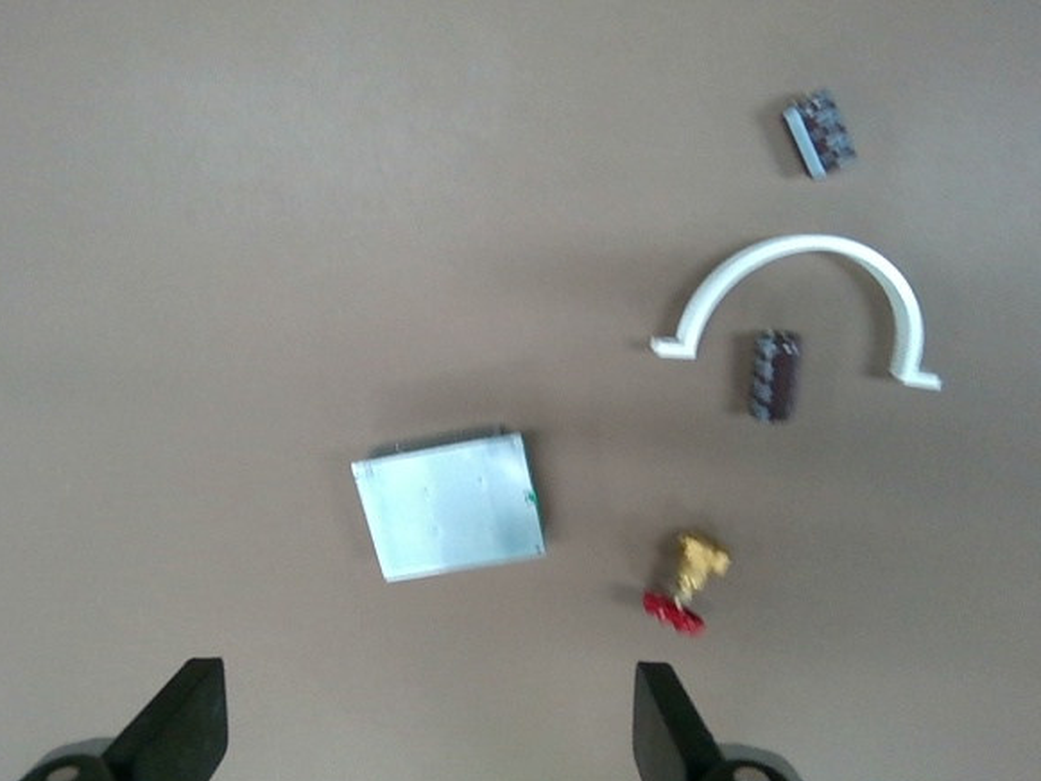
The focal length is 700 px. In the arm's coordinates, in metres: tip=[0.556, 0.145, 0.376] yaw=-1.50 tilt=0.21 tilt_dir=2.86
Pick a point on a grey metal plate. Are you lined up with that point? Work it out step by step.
Grey metal plate: pixel (450, 509)
Spot straight below the gripper: (496, 377)
Gap right in the picture ≈ -0.034 m
Gap up in the picture ≈ -0.095 m
Picture right, in the arm's axes = (cos(yaw), sin(yaw)) = (cos(-1.50), sin(-1.50)) = (0.071, -0.997)
Picture up, in the arm's axes = (-sin(yaw), cos(yaw)) = (0.997, 0.071)
Move = gap right × picture right + gap up × picture up = -0.034 × (0.071, -0.997) + (-0.095) × (0.997, 0.071) = (-0.097, 0.027) m
Goal = tip + move = (0.556, 0.145) + (-0.097, 0.027) = (0.459, 0.172) m
Length of the move = √((-0.097)² + 0.027²) = 0.101 m
Lined up (within 0.02 m)? 0.101 ≥ 0.02, so no
